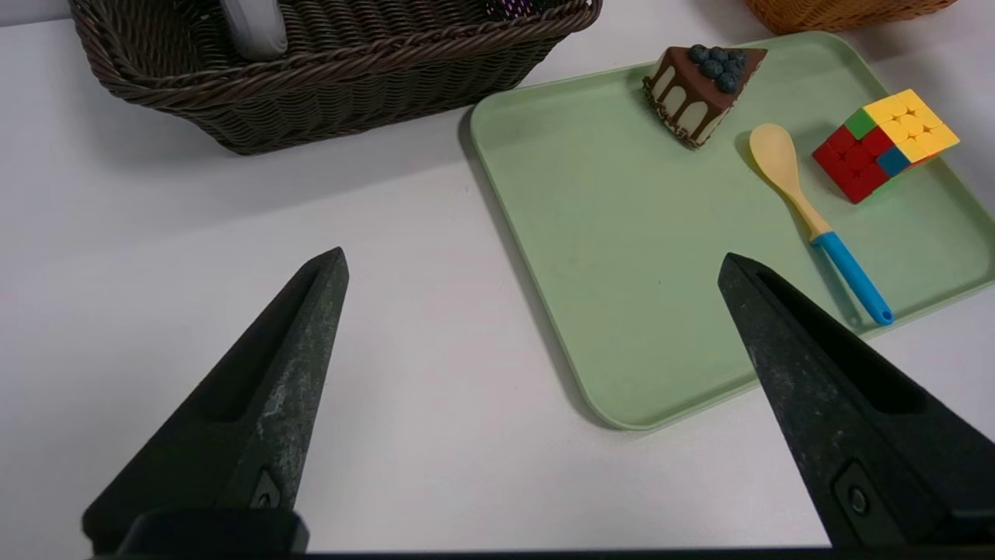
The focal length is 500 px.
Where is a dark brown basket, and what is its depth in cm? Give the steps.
Location: (327, 86)
Endpoints: (96, 77), (524, 77)
Apparent size = 524 - 96 = 428 px
True size: about 26.4 cm
Depth = focal length * true size / apparent size = 500 * 26.4 / 428 = 30.8 cm
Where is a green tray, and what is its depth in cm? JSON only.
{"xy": [622, 256], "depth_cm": 35.7}
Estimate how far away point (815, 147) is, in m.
0.422
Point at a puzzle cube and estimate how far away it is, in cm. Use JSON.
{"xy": [886, 144], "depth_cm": 36.3}
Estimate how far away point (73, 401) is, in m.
0.278
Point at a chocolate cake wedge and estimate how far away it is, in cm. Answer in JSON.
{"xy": [700, 82], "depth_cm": 37.4}
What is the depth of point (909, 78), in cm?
47.9
